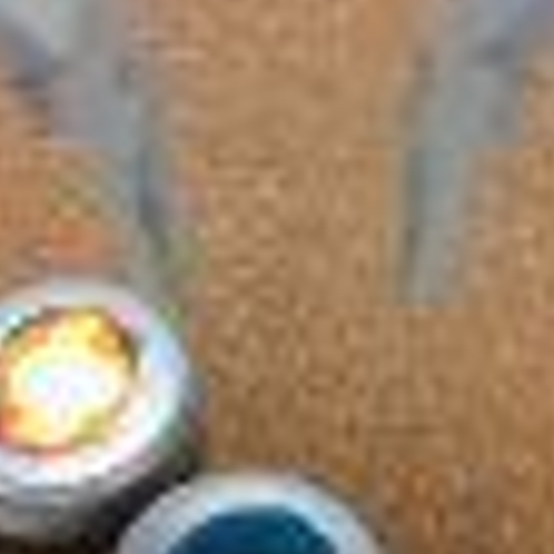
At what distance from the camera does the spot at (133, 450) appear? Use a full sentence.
The spot at (133, 450) appears at a camera distance of 0.264 m.
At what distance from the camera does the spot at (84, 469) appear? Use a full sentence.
The spot at (84, 469) appears at a camera distance of 0.259 m.
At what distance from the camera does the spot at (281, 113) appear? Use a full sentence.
The spot at (281, 113) appears at a camera distance of 0.381 m.
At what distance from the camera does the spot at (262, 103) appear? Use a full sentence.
The spot at (262, 103) appears at a camera distance of 0.384 m.
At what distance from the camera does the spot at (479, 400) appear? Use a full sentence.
The spot at (479, 400) appears at a camera distance of 0.313 m.
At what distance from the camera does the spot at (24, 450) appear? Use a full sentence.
The spot at (24, 450) appears at a camera distance of 0.259 m.
